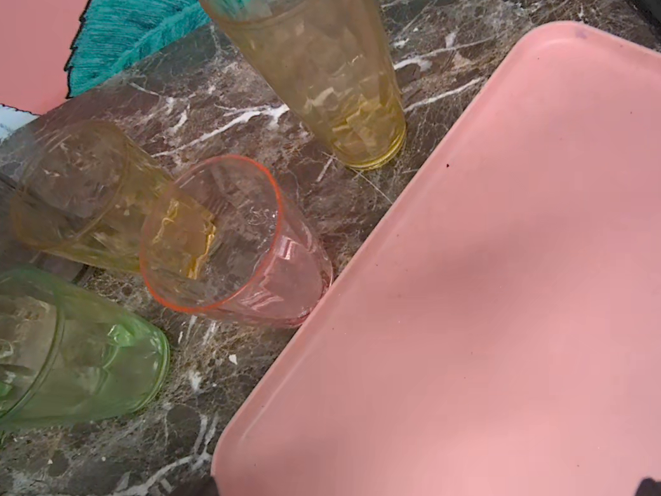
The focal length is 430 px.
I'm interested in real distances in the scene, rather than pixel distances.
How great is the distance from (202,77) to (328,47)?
24.6 cm

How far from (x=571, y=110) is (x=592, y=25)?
74mm

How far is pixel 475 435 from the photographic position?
0.230 meters

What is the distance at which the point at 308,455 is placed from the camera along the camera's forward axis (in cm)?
26.9

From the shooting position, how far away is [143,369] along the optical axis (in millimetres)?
317

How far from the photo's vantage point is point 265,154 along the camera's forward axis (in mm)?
377

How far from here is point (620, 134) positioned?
0.823 ft

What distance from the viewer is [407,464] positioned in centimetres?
24.2

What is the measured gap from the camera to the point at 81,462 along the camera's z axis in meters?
0.342

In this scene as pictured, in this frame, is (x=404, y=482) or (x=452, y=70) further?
(x=452, y=70)

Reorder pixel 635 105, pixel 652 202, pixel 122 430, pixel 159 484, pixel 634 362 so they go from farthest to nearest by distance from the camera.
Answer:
pixel 122 430 → pixel 159 484 → pixel 635 105 → pixel 652 202 → pixel 634 362

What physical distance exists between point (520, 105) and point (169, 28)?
14.50 inches

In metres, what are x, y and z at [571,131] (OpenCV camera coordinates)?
(0.165, -0.075, 0.266)

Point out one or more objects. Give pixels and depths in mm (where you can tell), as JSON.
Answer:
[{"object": "short amber tumbler", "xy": [82, 197], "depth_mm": 324}, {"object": "tall amber tumbler", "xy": [305, 39], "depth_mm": 221}, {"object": "short pink tumbler", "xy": [247, 262]}, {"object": "short yellow-green tumbler", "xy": [48, 348]}]

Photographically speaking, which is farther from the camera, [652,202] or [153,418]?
[153,418]

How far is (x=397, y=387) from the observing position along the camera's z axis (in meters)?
0.260

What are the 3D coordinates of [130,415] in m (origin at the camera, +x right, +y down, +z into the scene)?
(-0.135, 0.112, 0.339)

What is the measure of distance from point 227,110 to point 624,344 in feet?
1.181
